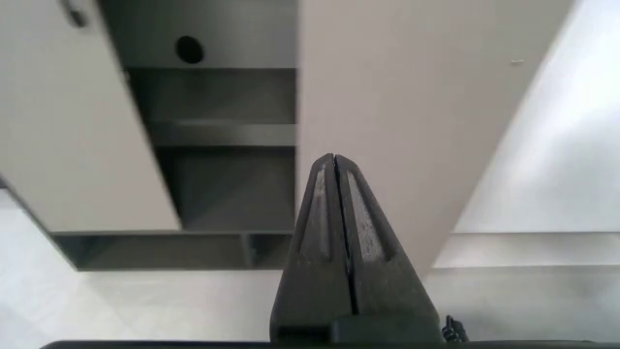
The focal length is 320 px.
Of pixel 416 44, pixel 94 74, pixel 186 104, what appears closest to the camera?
pixel 416 44

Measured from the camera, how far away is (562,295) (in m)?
0.54

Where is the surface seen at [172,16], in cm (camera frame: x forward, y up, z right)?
(45.9, 23.8, -20.4)

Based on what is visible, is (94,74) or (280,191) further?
(280,191)

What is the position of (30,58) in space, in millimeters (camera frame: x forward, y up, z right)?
(290, 112, -263)

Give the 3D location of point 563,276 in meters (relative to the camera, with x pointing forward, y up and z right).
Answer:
(0.567, -0.176, 0.454)

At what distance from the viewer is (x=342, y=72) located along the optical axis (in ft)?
0.93

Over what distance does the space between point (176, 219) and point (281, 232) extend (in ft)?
0.50

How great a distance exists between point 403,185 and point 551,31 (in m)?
0.17

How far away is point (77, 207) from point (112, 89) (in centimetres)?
21.0

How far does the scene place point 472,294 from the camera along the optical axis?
53.2 centimetres

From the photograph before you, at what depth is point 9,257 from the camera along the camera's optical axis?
55.1cm

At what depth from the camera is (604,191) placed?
452mm

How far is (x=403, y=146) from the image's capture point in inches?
11.64

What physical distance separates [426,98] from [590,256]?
565 millimetres

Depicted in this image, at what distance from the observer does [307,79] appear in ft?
1.01

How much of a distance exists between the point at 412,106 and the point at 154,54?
42.5cm

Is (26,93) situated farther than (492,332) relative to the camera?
No

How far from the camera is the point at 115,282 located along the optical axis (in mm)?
524

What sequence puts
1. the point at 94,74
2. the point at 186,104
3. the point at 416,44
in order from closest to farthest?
the point at 416,44 < the point at 94,74 < the point at 186,104

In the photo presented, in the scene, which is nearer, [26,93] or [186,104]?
[26,93]

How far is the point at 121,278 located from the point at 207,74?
0.37m

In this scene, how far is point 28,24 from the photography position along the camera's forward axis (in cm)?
27.0
